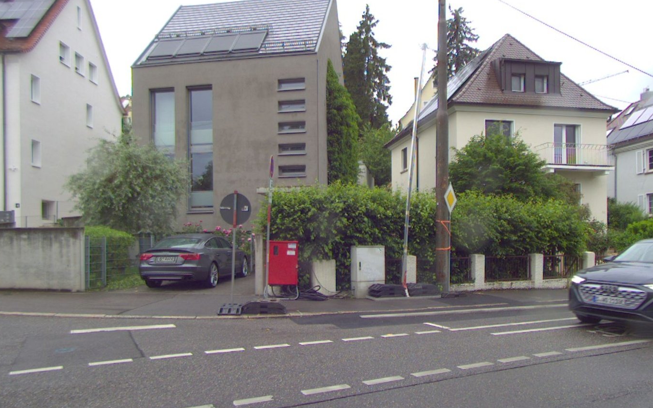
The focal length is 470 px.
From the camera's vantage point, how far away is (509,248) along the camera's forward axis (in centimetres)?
1450

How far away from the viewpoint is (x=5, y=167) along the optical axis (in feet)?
72.4

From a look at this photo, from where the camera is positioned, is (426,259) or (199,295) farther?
(426,259)

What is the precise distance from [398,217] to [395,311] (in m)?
3.74

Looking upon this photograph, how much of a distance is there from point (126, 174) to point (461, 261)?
10430mm

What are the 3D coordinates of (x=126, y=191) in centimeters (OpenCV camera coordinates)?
(-606, -36, 1441)

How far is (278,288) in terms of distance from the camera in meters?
11.2

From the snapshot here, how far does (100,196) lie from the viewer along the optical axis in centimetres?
1477

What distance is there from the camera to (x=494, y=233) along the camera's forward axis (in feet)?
45.1

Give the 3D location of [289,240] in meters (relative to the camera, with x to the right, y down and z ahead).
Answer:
(-0.84, 0.80, 10.68)

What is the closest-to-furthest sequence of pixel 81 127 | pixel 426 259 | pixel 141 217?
pixel 426 259 < pixel 141 217 < pixel 81 127

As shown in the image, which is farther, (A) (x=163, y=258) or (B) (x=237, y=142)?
(B) (x=237, y=142)

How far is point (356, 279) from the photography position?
11.2 meters

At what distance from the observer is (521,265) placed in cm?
1482

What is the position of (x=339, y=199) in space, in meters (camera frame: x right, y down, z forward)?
(0.32, -0.10, 11.58)

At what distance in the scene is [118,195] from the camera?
1461 cm

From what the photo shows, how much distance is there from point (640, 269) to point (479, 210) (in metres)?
5.48

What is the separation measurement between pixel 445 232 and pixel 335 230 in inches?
127

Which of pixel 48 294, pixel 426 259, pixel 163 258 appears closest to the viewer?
pixel 48 294

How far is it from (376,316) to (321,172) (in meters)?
12.1

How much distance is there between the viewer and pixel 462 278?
13.3 metres

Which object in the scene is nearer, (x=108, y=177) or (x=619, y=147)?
(x=108, y=177)

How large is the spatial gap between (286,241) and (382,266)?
292 cm
